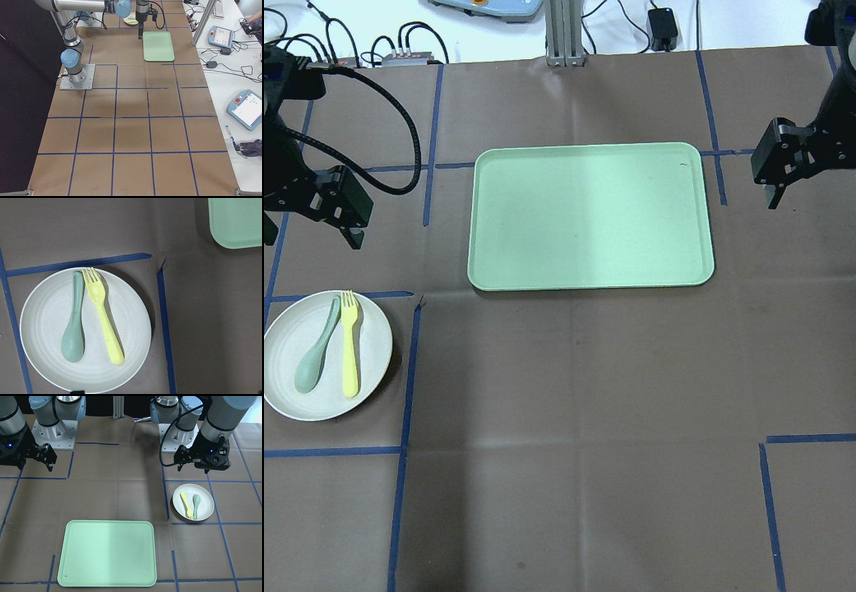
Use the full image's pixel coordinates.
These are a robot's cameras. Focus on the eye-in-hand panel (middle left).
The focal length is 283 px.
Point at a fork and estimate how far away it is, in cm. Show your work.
Position in the image: (103, 316)
Edges: (89, 268), (121, 364)
Apparent size = √((121 − 89)² + (364 − 268)²) = 101 px
Real size ≈ 15.8 cm
Depth = focal length × real size / apparent size = 283 × 15.8 / 101 = 44.3 cm
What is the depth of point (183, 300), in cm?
43.8
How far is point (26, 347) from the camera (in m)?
0.440
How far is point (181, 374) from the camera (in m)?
0.465
